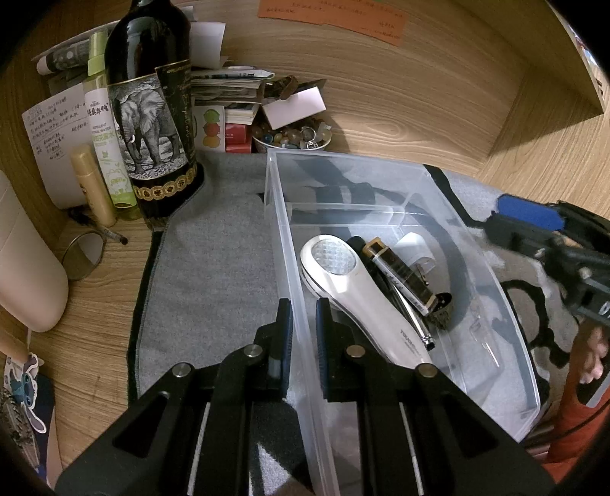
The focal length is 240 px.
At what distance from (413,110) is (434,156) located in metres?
0.12

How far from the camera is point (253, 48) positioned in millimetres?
227

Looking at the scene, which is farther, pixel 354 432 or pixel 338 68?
pixel 338 68

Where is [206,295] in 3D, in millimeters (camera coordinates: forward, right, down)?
(171, -78, 39)

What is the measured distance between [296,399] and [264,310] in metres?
0.07

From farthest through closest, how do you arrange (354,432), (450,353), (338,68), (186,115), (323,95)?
(323,95) → (338,68) → (450,353) → (186,115) → (354,432)

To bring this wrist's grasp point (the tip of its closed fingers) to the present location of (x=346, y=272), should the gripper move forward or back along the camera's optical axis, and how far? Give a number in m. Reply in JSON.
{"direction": "forward", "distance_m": 0.030}

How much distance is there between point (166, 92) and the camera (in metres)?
0.12

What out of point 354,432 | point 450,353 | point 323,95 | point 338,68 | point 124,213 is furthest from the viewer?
point 323,95

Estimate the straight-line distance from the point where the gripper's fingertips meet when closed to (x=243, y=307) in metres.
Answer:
0.06

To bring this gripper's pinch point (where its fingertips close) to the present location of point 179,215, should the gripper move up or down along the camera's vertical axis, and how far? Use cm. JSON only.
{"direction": "up", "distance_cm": 6.2}

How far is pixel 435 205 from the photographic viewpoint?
200mm

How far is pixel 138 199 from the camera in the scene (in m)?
0.17

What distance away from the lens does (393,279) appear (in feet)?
0.58

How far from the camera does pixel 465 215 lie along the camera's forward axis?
31.3cm

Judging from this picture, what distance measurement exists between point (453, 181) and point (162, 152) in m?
0.45

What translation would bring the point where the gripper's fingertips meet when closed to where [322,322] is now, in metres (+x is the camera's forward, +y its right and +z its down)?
(-0.033, 0.008, -0.002)

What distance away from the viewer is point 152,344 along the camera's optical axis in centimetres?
13.6

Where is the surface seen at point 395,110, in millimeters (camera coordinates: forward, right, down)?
(326, 152, -230)

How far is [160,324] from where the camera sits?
14.7 cm

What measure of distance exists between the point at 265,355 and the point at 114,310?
0.566 feet

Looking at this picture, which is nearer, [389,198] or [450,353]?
[450,353]

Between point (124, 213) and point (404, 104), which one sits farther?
point (404, 104)

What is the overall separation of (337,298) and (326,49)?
32.3 cm

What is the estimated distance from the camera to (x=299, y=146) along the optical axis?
26.1 centimetres

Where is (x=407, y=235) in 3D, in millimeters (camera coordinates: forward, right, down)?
(199, 94, -9)

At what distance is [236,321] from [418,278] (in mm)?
150
